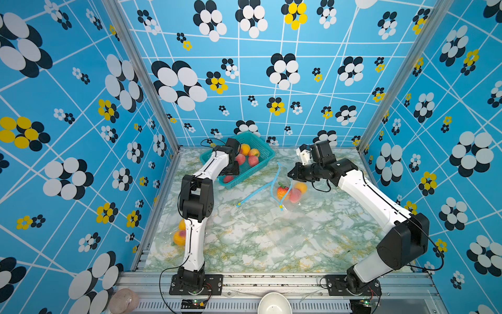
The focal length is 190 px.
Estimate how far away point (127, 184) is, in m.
0.813
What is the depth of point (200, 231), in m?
0.615
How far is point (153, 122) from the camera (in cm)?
102.3
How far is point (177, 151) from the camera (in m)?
1.242
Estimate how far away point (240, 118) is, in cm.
111.4
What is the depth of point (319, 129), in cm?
116.9
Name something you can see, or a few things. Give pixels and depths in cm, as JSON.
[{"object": "pink fuzzy peach", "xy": [296, 195], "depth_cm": 87.9}, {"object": "aluminium front rail", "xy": [243, 291], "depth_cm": 74.4}, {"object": "pink lumpy object", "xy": [124, 300], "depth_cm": 71.1}]
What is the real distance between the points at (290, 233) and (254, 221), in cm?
17.5
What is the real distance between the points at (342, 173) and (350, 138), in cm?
76.2
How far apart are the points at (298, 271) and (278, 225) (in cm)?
20.3
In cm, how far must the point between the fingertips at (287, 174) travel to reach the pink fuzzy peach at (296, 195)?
12.2
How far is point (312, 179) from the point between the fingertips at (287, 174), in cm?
13.5
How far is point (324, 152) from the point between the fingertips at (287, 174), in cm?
22.5
